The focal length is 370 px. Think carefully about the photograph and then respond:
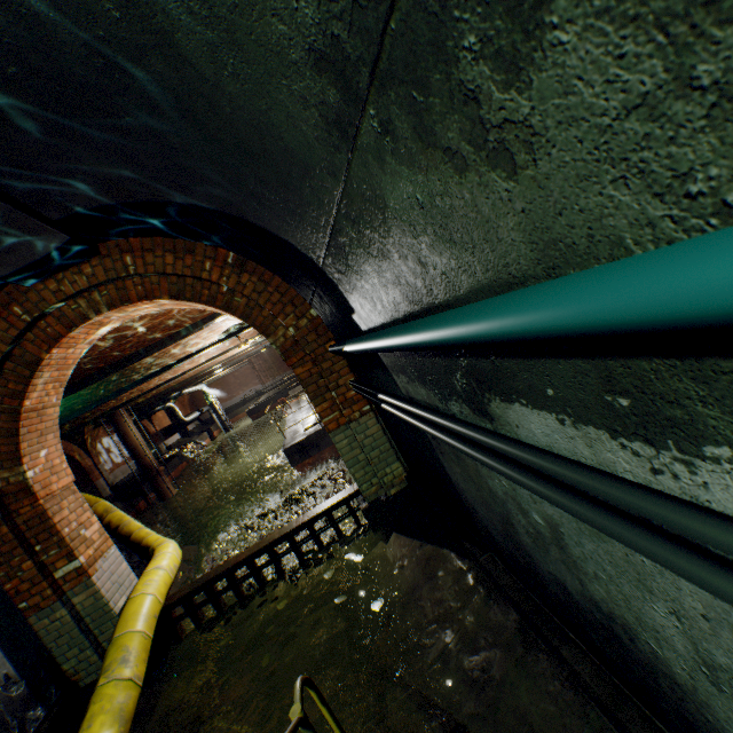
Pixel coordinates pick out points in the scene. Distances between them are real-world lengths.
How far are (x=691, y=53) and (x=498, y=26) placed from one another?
27 centimetres

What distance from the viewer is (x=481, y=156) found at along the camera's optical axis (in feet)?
2.33

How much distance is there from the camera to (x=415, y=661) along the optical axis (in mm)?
2934

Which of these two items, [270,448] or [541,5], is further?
[270,448]

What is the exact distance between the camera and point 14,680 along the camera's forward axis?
12.1 feet

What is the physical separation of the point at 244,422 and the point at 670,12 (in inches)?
1906

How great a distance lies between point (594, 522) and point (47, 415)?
5.78m

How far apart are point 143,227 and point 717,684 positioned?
4.89 meters

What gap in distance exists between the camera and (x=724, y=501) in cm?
67

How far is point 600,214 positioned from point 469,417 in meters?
1.22

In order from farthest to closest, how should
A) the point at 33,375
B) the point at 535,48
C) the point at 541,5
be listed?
the point at 33,375 > the point at 535,48 > the point at 541,5

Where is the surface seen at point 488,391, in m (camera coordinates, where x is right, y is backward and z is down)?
(0.45, -1.34, 0.09)

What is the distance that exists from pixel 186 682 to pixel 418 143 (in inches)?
220

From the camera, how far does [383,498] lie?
4.80 metres

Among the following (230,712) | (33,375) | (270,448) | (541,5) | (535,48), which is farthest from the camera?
(270,448)

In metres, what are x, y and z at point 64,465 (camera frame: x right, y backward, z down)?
(-3.89, -4.73, 1.28)

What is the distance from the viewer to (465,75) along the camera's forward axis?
629 mm

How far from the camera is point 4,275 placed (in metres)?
3.51

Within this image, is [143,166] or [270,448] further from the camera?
[270,448]

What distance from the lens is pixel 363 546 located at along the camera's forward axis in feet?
15.7

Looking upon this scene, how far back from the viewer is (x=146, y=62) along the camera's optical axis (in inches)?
56.1

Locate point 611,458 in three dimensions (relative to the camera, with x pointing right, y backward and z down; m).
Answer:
(0.61, -0.91, 0.23)

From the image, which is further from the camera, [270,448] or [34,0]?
[270,448]
